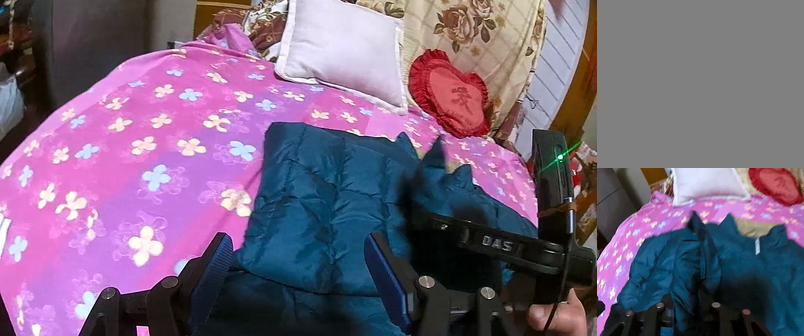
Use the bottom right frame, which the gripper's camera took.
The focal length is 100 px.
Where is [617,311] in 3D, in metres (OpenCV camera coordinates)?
(-0.183, 0.134, 0.138)

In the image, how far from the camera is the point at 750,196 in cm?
47.8

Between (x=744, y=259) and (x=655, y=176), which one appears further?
(x=655, y=176)

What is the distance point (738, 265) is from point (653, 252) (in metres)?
0.181

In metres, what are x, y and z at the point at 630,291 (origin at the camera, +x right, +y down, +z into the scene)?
(-0.142, 0.079, 0.157)

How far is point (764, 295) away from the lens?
0.435ft

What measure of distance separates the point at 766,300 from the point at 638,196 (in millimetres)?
1741

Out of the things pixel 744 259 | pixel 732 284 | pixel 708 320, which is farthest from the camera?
pixel 744 259

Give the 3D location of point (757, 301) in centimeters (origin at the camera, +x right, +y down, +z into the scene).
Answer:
(9.7, 7.7, 13.1)

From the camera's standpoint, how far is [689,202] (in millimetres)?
469

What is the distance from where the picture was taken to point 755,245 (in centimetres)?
20.2

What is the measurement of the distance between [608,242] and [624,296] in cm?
112.7

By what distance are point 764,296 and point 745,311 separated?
0.098 meters

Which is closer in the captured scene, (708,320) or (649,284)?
(708,320)

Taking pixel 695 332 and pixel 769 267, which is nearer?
pixel 695 332

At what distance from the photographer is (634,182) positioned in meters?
0.960

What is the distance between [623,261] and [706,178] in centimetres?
54.2

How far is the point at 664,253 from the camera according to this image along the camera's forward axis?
202 mm

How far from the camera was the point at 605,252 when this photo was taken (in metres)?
0.390

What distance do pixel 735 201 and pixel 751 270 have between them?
0.367 meters

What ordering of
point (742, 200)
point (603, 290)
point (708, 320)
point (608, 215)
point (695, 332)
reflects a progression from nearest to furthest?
point (708, 320)
point (695, 332)
point (603, 290)
point (742, 200)
point (608, 215)

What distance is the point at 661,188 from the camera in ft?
2.105

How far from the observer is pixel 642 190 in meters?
1.064
